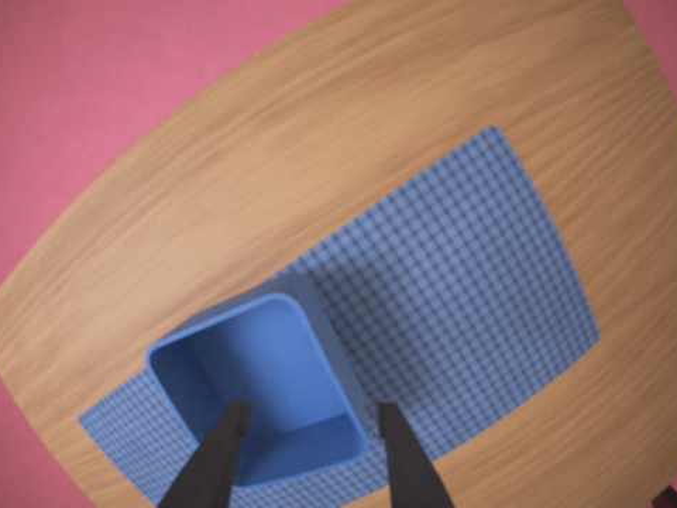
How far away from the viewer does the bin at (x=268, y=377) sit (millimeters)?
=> 308mm
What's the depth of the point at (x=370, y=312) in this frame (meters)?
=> 0.302m
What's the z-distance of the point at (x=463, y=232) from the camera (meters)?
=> 0.293m
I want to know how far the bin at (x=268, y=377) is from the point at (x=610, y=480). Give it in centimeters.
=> 50.6cm
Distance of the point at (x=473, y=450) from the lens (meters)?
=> 0.324m
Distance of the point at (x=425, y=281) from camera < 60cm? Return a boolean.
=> True
